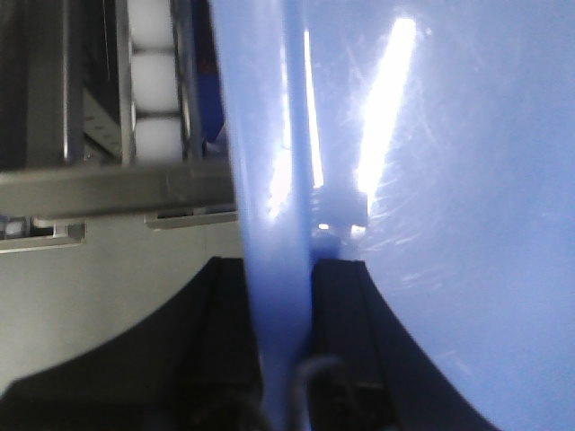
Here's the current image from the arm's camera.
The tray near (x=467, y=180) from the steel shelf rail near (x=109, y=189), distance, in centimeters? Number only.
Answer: 18.1
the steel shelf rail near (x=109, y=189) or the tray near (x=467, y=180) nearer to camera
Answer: tray
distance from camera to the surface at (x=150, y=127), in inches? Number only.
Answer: 10.1
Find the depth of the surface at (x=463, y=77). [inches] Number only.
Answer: 5.6
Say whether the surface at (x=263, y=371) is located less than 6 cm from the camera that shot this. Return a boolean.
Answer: false
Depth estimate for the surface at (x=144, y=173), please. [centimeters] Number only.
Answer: 23.9
